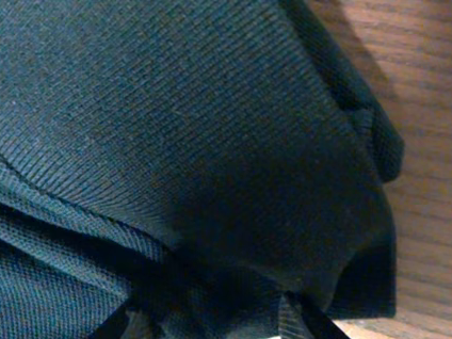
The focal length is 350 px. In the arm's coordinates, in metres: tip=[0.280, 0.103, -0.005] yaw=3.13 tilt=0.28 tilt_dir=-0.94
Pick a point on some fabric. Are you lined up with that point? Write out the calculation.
Fabric: at (139, 148)
Where the gripper would land: (214, 317)
Error right in the picture ≈ -0.018 m
Error up in the picture ≈ 0.047 m
Picture right, in the arm's axes = (cos(yaw), sin(yaw)) = (cos(3.13), sin(3.13)) = (-1.000, 0.012)
Picture up, in the arm's axes = (-sin(yaw), cos(yaw)) = (-0.012, -1.000)
Move = error right * picture right + error up * picture up = -0.018 * (-1.000, 0.012) + 0.047 * (-0.012, -1.000) = (0.017, -0.047) m
New position = tip + move = (0.280, 0.103) + (0.017, -0.047) = (0.297, 0.056) m
Distance to move = sqrt(0.017^2 + (-0.047)^2) = 0.050 m
Lined up (within 0.02 m)? 0.050 >= 0.02, so no
